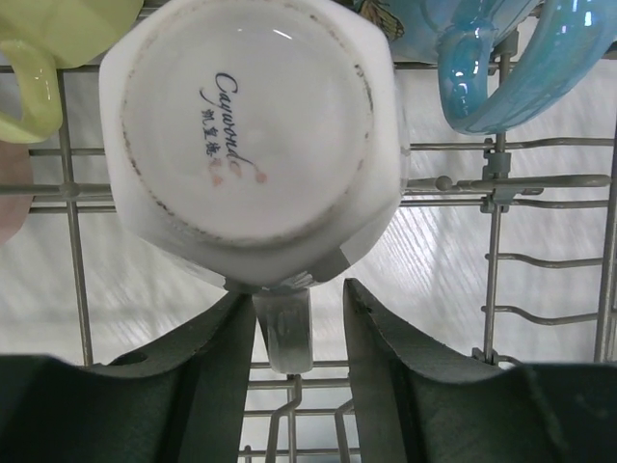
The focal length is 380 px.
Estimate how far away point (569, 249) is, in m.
0.23
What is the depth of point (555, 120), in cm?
21.7
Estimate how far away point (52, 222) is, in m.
0.22
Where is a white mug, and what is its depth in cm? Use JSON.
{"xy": [252, 126], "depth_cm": 7.0}
